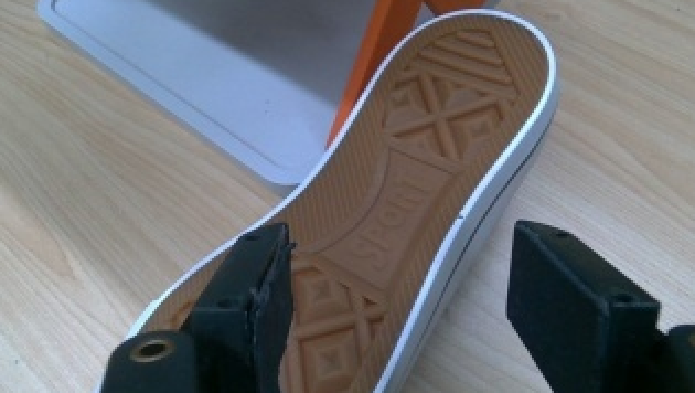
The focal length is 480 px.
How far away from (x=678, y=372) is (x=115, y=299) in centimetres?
23.3

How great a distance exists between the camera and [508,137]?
169 millimetres

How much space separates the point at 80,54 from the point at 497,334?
11.83 inches

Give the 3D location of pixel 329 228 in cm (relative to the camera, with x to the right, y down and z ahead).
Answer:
(-0.6, 1.2, 17.3)

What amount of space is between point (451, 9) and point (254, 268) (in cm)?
21.2

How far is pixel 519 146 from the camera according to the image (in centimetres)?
16.7

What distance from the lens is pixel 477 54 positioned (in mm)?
190

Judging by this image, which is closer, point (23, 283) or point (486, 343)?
point (486, 343)

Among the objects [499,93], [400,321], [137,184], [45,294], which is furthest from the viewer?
[137,184]

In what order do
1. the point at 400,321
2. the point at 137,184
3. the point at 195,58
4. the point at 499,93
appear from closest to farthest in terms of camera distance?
1. the point at 400,321
2. the point at 499,93
3. the point at 137,184
4. the point at 195,58

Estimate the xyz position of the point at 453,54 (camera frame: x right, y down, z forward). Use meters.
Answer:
(0.042, -0.057, 0.193)

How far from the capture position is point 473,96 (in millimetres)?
182

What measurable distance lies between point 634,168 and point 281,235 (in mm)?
214

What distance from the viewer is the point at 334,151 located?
0.19 m

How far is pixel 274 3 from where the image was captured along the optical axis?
1.028 feet

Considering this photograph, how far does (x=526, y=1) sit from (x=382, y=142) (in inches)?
7.40

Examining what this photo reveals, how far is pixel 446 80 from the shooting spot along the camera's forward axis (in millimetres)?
189

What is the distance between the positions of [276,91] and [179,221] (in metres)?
0.09

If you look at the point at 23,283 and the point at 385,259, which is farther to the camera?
the point at 23,283

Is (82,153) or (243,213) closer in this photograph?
(243,213)

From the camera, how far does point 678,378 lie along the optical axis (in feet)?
0.20

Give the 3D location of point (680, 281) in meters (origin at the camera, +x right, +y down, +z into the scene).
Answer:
(0.153, 0.039, 0.212)

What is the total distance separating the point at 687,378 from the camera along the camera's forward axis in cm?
5.8
